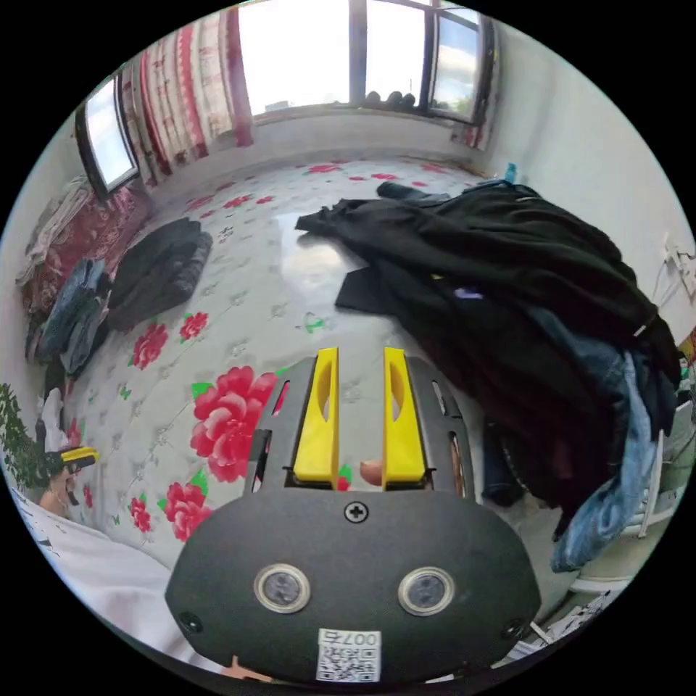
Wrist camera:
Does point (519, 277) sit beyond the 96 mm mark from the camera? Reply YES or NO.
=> YES
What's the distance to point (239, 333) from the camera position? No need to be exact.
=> about 42 cm
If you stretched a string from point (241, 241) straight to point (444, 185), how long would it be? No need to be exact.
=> about 116 cm
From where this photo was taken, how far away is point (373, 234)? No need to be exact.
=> about 43 cm
